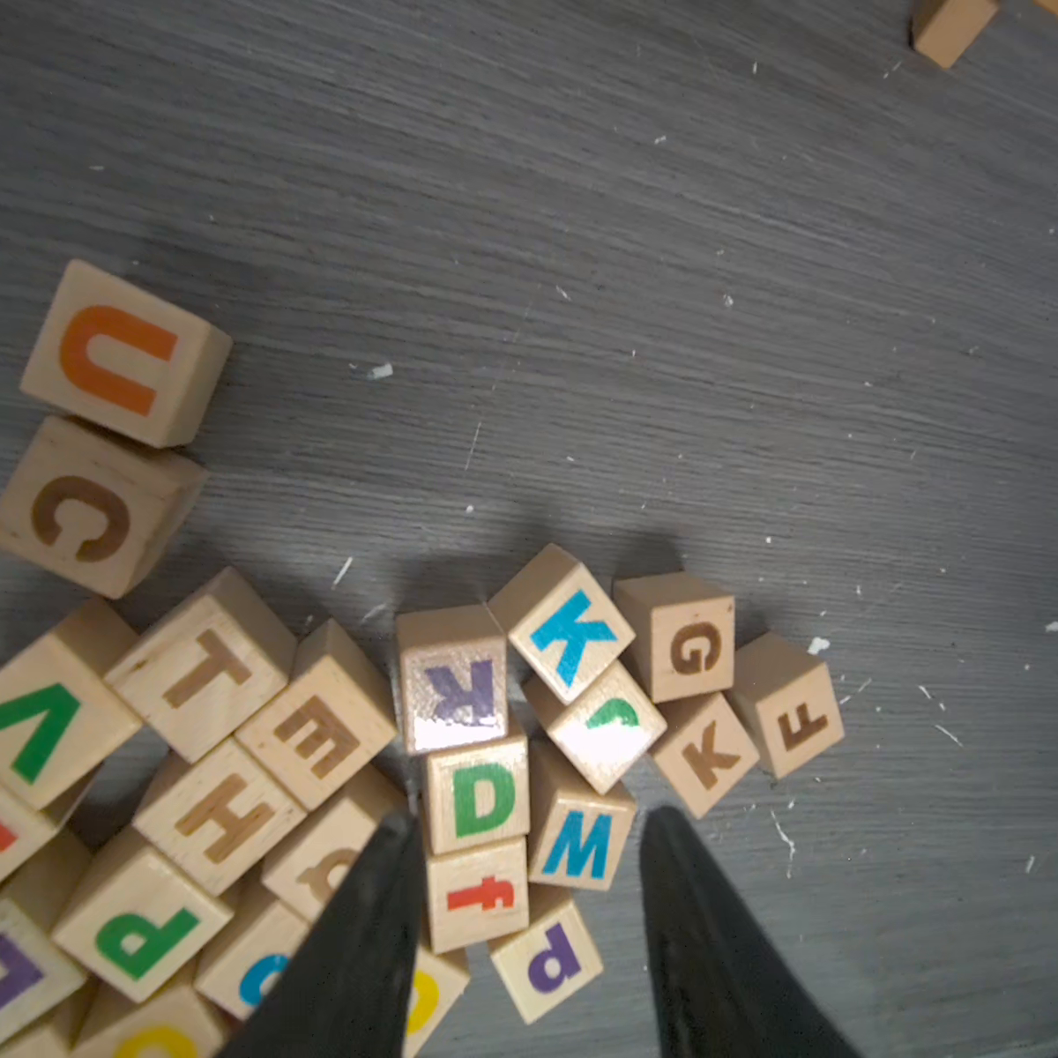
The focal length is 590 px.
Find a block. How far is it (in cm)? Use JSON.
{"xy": [97, 497], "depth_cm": 13.2}
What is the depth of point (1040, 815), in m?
0.288
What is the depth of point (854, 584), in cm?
23.6
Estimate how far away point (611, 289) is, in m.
0.192
